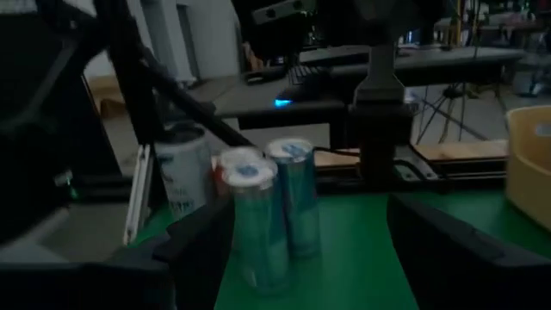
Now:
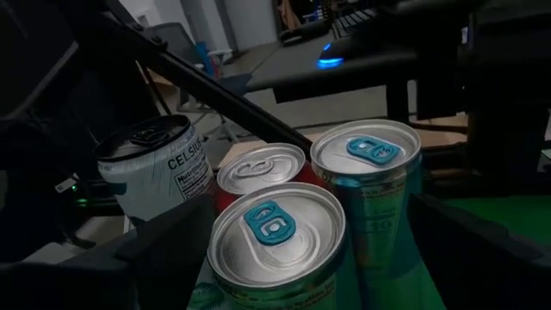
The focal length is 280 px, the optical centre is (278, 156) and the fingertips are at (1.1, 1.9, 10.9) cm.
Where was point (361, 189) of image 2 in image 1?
[286, 164]
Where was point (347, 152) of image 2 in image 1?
[282, 150]
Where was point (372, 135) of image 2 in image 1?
[293, 143]
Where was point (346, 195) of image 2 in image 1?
[280, 167]
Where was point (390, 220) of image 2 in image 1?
[299, 180]
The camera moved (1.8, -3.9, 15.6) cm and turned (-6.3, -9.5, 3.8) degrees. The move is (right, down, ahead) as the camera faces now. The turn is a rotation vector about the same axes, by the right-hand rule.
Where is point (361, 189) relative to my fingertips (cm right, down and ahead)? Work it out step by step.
Match in image 1: (286, 164)
Lens distortion: small
Without the rotation = (286, 164) rotated by (6.3, 9.5, -3.8) degrees = (333, 131)
Parallax in y = 131 - 189 = -58 px
Pixels from centre = 131 - 156 = -25 px
Depth = (focal length * move down - pixels from centre * move ahead) / parallax = (280 * (-3.9) - (-25) * 15.6) / (-58) = (-1092 - (-390)) / (-58) = -702 / (-58) = 12.1 cm
Right of the camera = (x - centre x) * depth / focal length = (361 - 278) * 12.1 / 280 = 3.6 cm
Down from the camera = (y - centre y) * depth / focal length = (189 - 156) * 12.1 / 280 = 1.4 cm
Offset = (right, down, depth) - fingertips = (3.6, 1.4, 12.1) - (1.1, 1.9, 10.9) = (2.5, -0.5, 1.2) cm
Would the fingertips close on that exact spot? maybe
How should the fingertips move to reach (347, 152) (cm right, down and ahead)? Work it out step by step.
Match in image 1: (282, 150)
Lens distortion: small
Without the rotation = (282, 150) rotated by (6.3, 9.5, -3.8) degrees = (328, 117)
Parallax in y = 117 - 152 = -35 px
Pixels from centre = 117 - 156 = -39 px
Depth = (focal length * move down - pixels from centre * move ahead) / parallax = (280 * (-3.9) - (-39) * 15.6) / (-35) = (-1092 - (-608.4)) / (-35) = -483.6 / (-35) = 13.8 cm
Right of the camera = (x - centre x) * depth / focal length = (347 - 278) * 13.8 / 280 = 3.4 cm
Down from the camera = (y - centre y) * depth / focal length = (152 - 156) * 13.8 / 280 = -0.2 cm
Offset = (right, down, depth) - fingertips = (3.4, -0.2, 13.8) - (1.1, 1.9, 10.9) = (2.3, -2.1, 2.9) cm
Would the fingertips close on that exact spot? no
